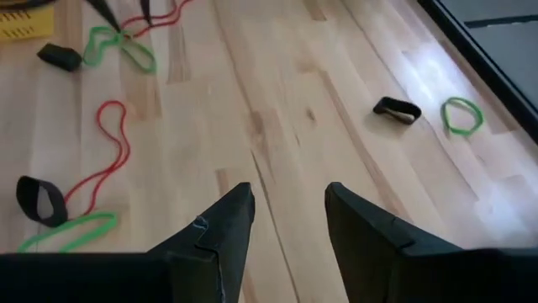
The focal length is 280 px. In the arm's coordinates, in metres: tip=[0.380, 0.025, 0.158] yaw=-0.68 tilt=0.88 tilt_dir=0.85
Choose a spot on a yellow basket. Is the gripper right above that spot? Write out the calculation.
Yellow basket: pixel (25, 24)
Where the gripper would land: (268, 258)
Offset right in the image: about -0.299 m
Offset up in the image: about 0.255 m
Image right, in the arm's axes = (cos(yaw), sin(yaw)) = (cos(-0.68), sin(-0.68)) = (0.778, -0.629)
Image up, in the arm's axes = (-sin(yaw), cos(yaw)) = (0.629, 0.778)
Move = offset right * image right + offset up * image up = -0.299 * (0.778, -0.629) + 0.255 * (0.629, 0.778) = (-0.072, 0.386) m
Goal = tip + move = (0.380, 0.025) + (-0.072, 0.386) = (0.308, 0.411) m
Length of the move = sqrt((-0.072)^2 + 0.386^2) = 0.393 m
Lined up (within 0.02 m)? 0.393 >= 0.02, so no
